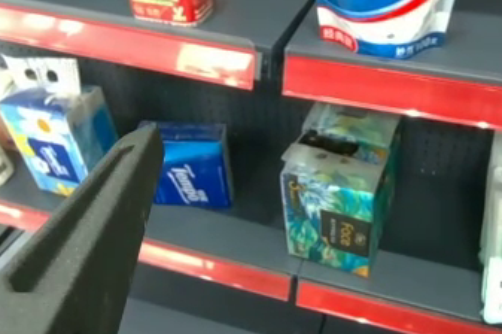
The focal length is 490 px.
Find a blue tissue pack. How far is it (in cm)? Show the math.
Pixel: (194, 169)
Edges: (186, 124), (186, 205)
Size in pixels = 205 − 124 = 81 px
Actual size ≈ 13.7 cm
Depth = focal length × actual size ÷ size in pixels = 490 × 13.7 ÷ 81 = 82.9 cm
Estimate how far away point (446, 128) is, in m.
0.83
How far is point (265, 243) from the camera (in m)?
0.77
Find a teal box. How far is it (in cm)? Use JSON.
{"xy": [340, 194], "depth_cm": 62.6}
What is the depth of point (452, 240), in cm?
78.5
